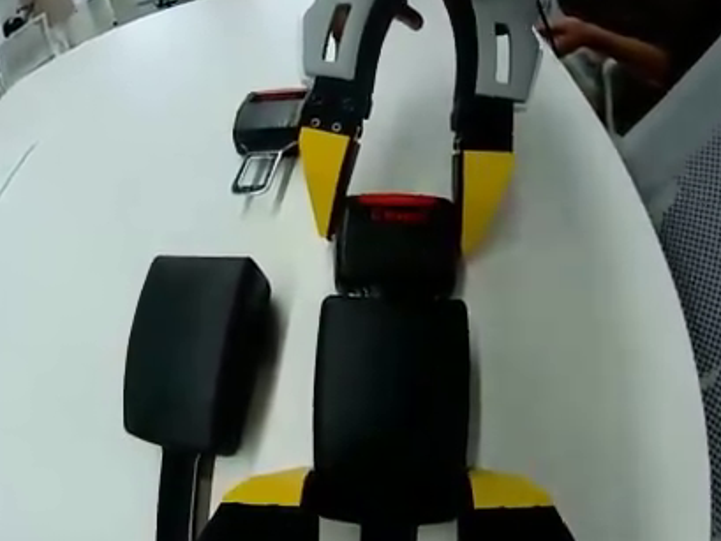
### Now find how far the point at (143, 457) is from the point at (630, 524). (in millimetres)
212mm

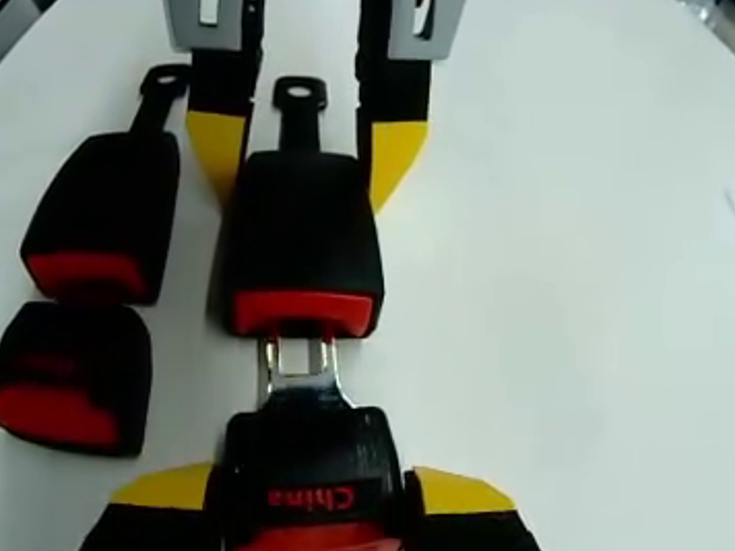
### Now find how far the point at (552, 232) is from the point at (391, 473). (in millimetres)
153mm

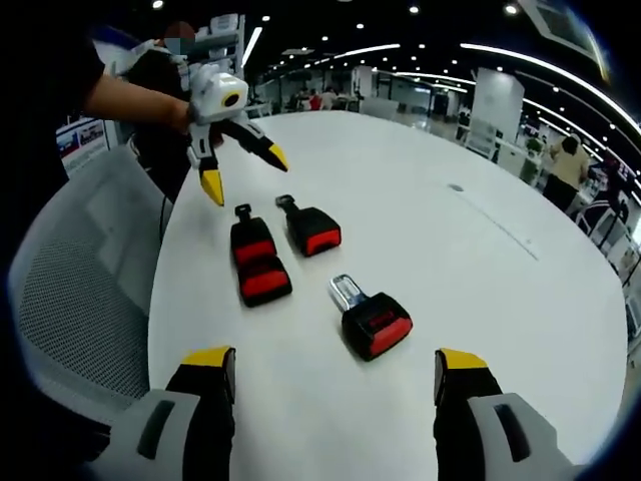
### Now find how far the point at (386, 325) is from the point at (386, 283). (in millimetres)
73mm

